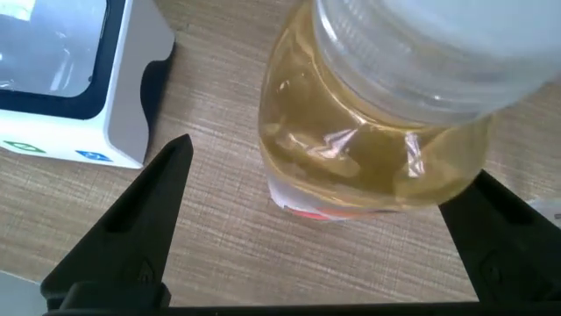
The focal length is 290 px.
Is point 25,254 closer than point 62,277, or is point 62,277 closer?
point 62,277

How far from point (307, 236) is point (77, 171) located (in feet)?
0.51

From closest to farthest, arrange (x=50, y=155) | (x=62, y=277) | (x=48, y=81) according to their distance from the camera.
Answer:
(x=62, y=277) < (x=48, y=81) < (x=50, y=155)

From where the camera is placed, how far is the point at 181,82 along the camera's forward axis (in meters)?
0.21

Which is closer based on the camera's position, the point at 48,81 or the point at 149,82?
the point at 48,81

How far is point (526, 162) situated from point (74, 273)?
249 millimetres

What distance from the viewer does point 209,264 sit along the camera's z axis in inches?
6.79

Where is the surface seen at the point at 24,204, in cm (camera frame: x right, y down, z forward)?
(-16.1, 3.0, 18.1)

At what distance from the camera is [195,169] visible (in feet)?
0.62

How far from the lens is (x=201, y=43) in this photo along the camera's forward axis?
0.21 metres

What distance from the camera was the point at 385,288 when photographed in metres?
0.17

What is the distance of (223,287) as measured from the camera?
0.555 ft

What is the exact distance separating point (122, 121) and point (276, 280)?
0.13 meters

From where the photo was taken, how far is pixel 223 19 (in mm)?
221

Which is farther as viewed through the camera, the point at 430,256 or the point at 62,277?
the point at 430,256

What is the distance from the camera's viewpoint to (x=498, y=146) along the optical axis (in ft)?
0.64

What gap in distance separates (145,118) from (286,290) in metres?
0.14

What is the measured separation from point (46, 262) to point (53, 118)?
0.09 metres

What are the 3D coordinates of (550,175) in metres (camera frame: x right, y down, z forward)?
(0.181, 0.013, 0.189)

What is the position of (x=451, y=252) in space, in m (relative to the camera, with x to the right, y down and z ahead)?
(0.107, 0.059, 0.176)

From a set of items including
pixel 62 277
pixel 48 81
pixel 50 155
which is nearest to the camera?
pixel 62 277

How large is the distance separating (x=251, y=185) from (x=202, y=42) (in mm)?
116

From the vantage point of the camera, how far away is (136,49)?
16.9 centimetres
